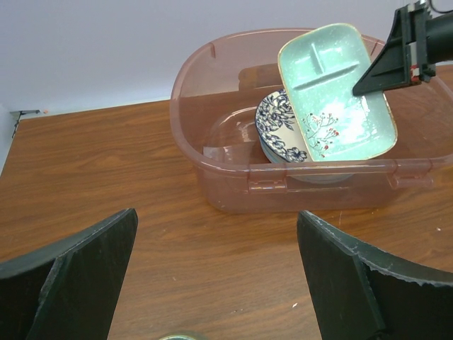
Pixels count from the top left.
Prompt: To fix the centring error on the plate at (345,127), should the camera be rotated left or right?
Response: Right

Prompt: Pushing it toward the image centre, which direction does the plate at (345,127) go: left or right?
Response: Left

